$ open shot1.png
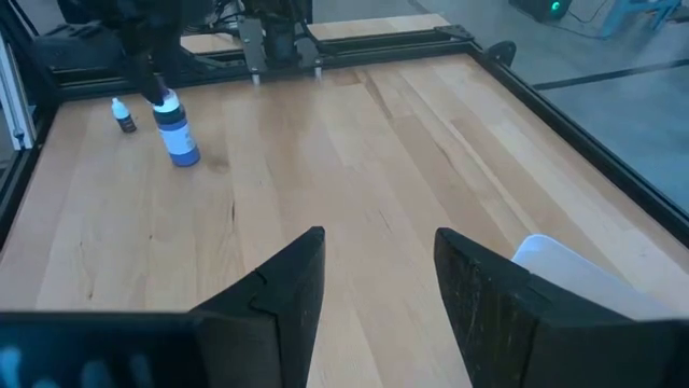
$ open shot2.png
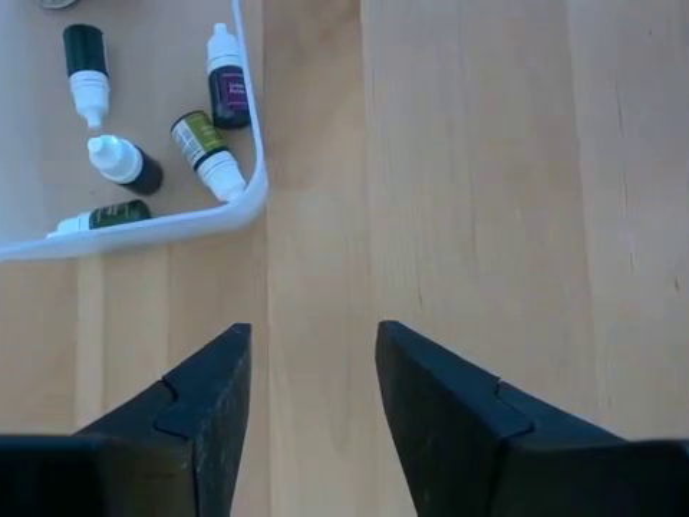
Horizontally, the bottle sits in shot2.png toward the left.
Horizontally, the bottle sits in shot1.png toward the left.
